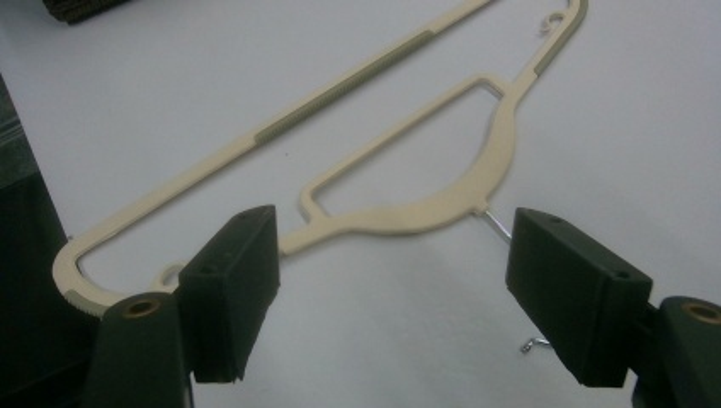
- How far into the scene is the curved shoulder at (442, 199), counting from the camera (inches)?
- About 8.2 inches.
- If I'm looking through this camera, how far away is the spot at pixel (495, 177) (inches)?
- About 8.4 inches.
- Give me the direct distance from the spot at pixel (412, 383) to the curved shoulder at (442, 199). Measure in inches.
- About 3.8 inches.
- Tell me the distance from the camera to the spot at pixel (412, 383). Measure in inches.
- About 6.7 inches.
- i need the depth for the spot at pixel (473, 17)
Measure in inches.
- About 11.0 inches.
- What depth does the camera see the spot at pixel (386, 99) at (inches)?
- About 9.8 inches.
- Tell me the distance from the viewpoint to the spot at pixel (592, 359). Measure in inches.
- About 2.8 inches.
